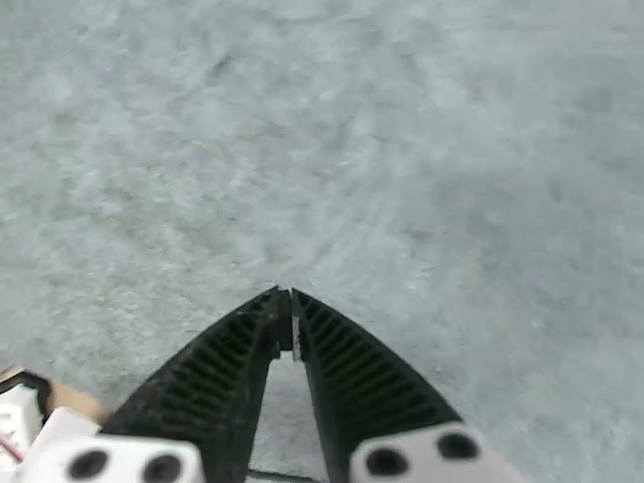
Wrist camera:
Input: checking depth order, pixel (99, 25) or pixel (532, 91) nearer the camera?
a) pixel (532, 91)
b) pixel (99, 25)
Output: b
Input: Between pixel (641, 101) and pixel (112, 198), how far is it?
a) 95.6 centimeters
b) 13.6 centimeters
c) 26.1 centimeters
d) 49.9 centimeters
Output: c
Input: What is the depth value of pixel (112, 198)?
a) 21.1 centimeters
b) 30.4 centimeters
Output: a
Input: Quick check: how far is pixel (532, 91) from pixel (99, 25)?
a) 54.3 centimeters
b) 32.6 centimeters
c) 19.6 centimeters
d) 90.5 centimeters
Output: c
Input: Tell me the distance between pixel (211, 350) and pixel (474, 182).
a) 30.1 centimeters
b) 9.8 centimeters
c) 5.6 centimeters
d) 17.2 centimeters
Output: d
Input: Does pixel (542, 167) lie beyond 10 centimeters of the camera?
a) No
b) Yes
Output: b
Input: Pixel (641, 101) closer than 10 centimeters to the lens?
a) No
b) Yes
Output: a
